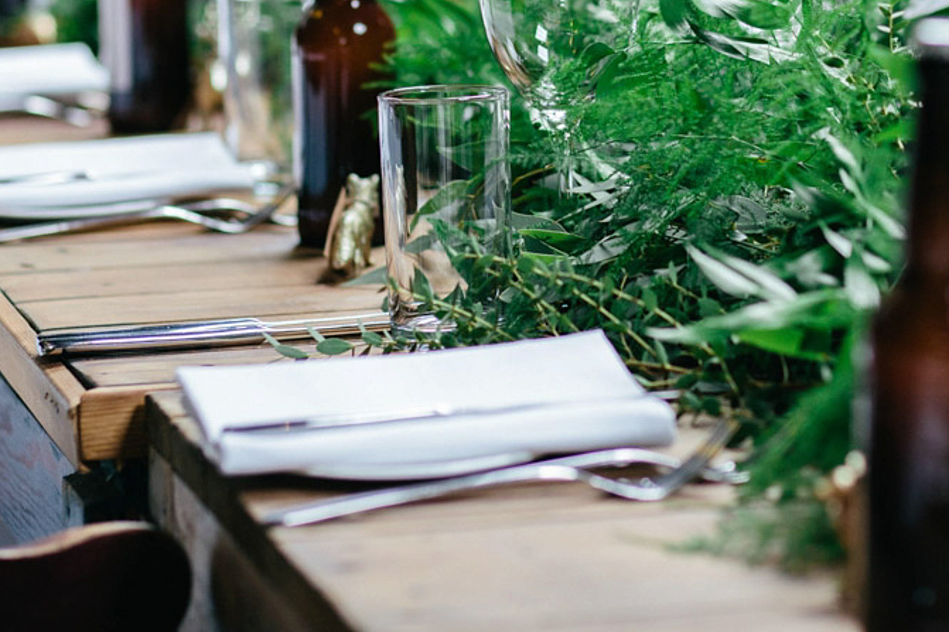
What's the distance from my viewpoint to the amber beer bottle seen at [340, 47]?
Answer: 174 centimetres
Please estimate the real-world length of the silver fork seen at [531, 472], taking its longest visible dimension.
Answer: 20 centimetres
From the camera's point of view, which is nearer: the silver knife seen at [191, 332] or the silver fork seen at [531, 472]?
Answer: the silver fork
